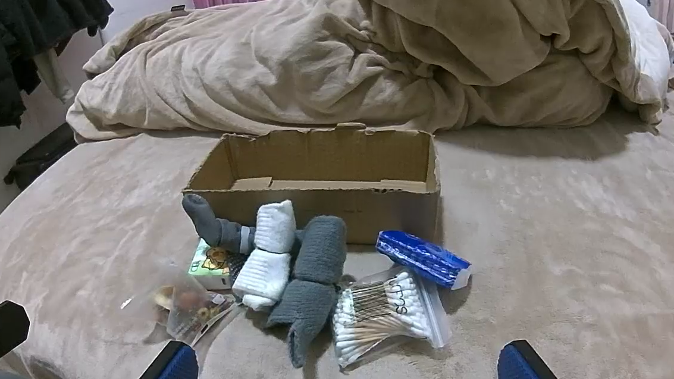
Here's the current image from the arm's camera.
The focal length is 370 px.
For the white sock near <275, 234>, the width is 3 centimeters.
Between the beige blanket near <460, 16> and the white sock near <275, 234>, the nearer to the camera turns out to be the white sock.
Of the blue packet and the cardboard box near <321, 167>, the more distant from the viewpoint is the cardboard box.
